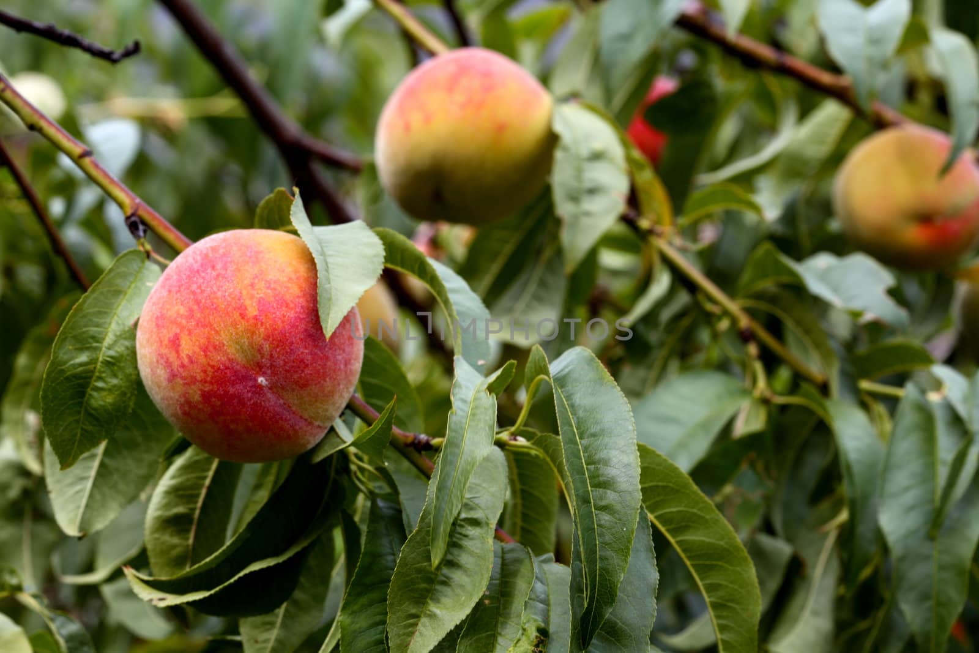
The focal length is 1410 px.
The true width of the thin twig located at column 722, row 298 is 0.5 cm.
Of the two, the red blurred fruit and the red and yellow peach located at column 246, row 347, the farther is the red blurred fruit.
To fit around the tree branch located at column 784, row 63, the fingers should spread 0.9 cm.
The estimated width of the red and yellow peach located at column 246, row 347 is 6.6 cm.
